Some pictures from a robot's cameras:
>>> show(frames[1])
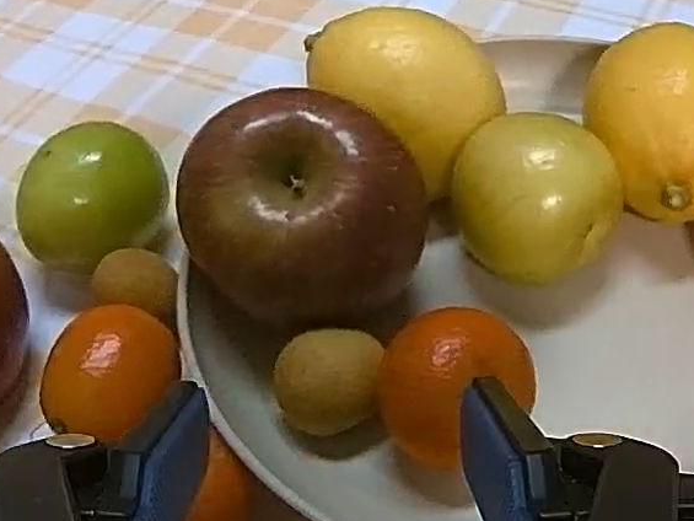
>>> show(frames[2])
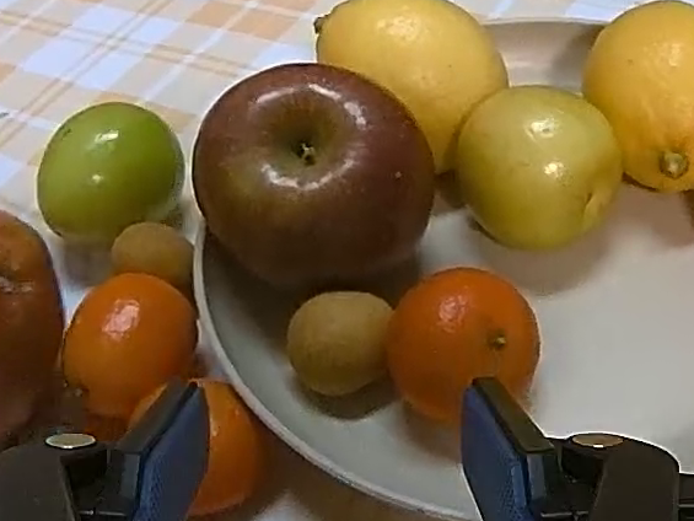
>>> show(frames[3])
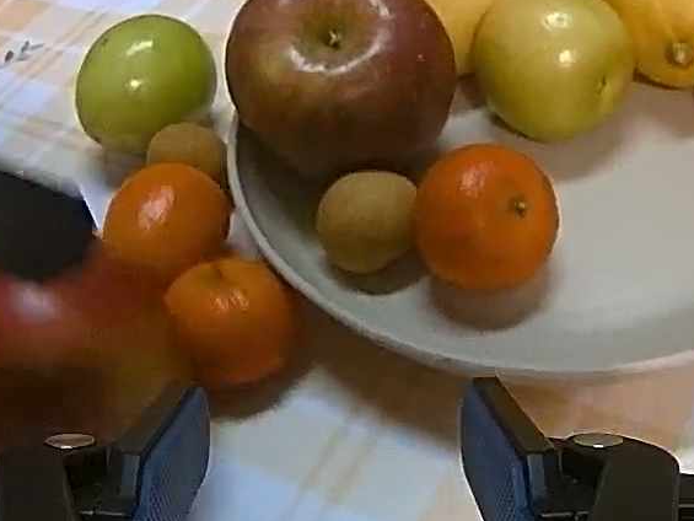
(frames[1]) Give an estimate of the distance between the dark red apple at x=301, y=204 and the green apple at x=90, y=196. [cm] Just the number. 7.6
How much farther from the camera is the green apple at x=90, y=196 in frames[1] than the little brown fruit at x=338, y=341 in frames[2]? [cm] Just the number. 3.6
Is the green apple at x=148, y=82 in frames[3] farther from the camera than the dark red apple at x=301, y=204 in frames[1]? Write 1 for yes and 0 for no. 1
